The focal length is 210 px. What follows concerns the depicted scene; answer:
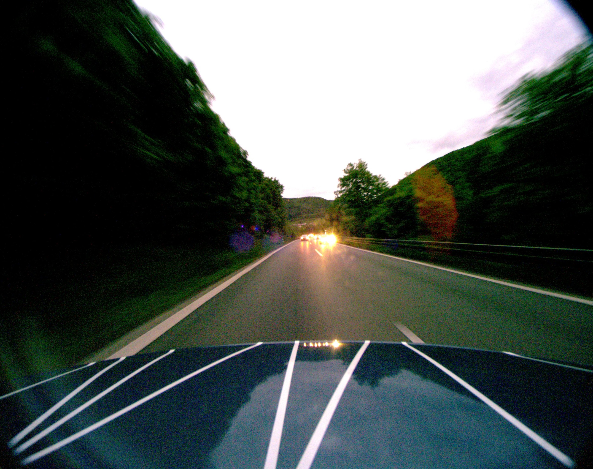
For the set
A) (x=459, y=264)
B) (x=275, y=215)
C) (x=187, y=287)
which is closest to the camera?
(x=187, y=287)

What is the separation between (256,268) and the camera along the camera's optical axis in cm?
1037

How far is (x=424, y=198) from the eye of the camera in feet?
70.7

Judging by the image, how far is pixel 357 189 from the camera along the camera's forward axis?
3900cm

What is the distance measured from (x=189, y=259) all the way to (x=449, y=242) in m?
21.1

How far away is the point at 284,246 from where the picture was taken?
1114 inches

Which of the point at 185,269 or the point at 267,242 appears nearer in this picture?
the point at 185,269

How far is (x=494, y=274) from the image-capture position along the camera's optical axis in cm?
697

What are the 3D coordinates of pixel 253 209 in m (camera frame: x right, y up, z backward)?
(-6.96, 4.29, -32.92)

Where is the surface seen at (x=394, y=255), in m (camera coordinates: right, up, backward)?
(6.42, -1.21, -13.84)

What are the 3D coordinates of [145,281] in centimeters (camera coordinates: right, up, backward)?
(-495, -146, -680)

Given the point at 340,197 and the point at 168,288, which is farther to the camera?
the point at 340,197

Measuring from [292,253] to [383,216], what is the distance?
16.7 meters

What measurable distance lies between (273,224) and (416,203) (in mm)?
36740

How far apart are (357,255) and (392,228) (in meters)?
10.8

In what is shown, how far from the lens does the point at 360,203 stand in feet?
124

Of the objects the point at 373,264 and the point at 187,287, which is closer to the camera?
the point at 187,287

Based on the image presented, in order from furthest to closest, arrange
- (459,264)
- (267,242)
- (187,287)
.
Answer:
(267,242), (459,264), (187,287)

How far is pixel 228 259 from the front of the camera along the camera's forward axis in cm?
1328

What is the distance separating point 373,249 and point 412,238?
20.9 ft

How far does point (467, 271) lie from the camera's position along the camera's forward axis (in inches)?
310

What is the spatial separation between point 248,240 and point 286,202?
1733 inches

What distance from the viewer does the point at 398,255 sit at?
43.4 feet
